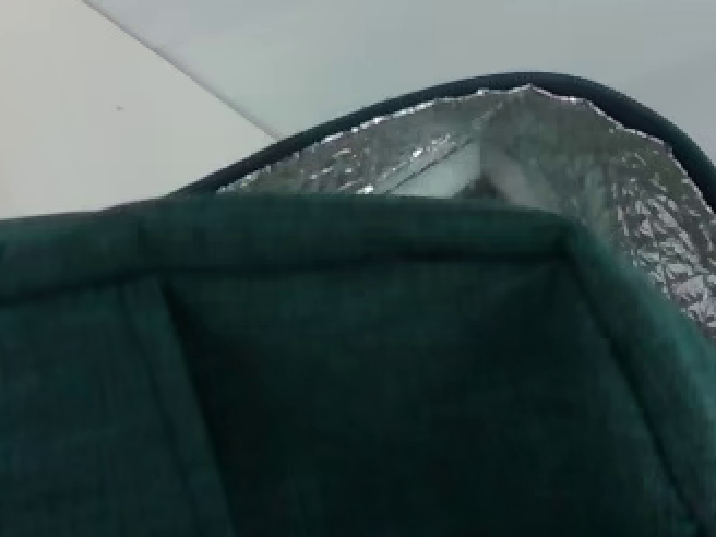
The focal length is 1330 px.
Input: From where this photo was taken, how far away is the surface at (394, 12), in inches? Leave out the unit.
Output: 26.7
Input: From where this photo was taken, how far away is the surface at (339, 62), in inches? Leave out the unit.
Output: 28.5
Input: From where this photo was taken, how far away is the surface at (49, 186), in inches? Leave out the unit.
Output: 19.8
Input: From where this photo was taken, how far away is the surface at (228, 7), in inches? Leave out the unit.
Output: 24.9
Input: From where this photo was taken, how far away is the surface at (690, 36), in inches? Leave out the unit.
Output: 32.1
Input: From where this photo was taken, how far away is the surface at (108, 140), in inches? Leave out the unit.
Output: 22.7
